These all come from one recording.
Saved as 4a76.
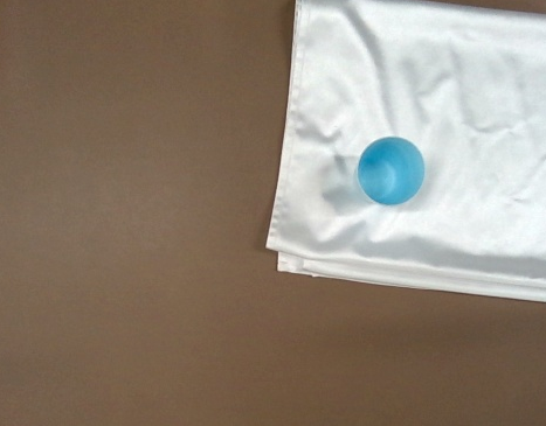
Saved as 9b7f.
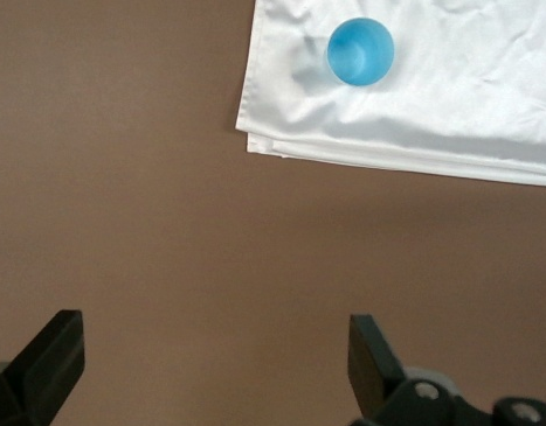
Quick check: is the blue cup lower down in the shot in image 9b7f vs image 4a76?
no
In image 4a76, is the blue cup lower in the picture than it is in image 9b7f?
yes
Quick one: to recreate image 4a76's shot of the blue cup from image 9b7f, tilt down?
no
